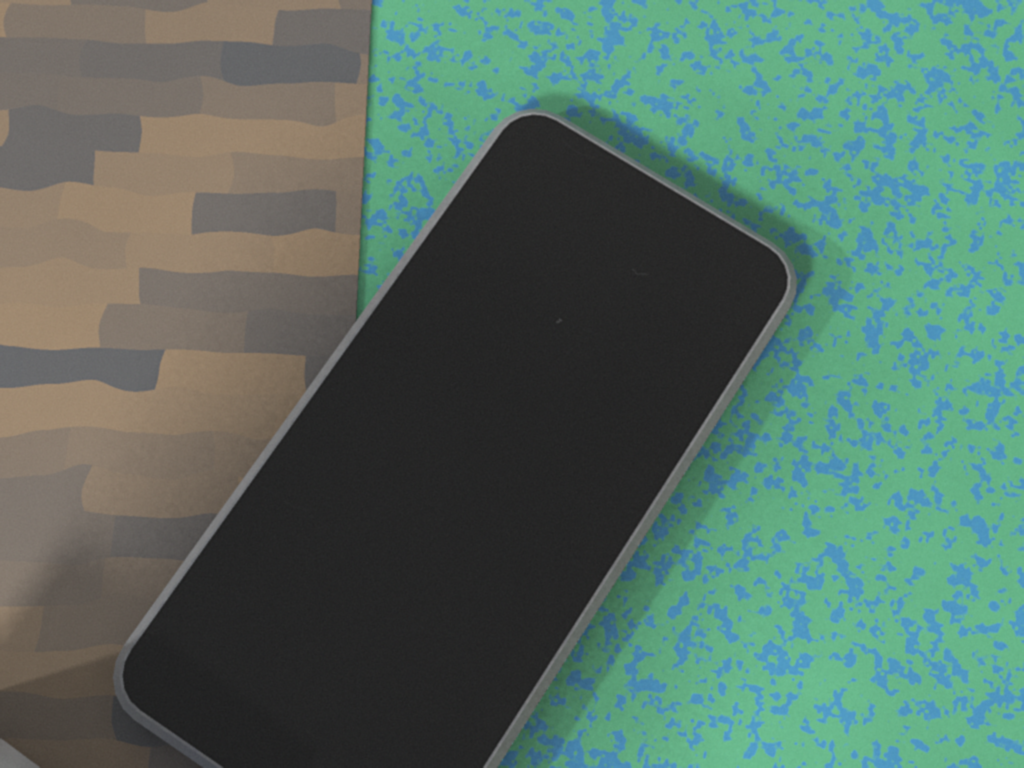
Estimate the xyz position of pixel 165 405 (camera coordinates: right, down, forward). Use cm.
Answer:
(-6.7, 0.4, 31.3)

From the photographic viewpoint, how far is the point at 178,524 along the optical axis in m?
0.306

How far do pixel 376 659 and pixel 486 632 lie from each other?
20mm

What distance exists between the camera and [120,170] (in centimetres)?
32.6

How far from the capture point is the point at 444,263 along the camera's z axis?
0.313 m

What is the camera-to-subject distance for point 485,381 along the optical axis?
306mm

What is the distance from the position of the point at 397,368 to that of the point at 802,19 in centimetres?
11.5

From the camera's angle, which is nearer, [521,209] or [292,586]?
[292,586]

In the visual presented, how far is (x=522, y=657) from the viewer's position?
0.957 ft

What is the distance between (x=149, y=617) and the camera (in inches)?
11.55

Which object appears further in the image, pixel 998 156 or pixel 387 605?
pixel 998 156

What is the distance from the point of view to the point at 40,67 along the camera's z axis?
1.090 ft

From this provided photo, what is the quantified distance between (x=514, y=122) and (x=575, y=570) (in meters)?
0.090

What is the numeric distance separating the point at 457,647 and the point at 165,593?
0.054 metres

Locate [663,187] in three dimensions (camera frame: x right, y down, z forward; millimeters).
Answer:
(30, -39, 318)

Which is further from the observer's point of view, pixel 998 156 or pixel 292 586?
pixel 998 156

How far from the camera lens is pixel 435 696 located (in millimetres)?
290

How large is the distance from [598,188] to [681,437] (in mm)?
53

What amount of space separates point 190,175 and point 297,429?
0.199ft

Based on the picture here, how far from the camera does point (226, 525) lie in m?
0.298

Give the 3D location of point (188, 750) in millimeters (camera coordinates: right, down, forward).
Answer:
(-57, 65, 287)
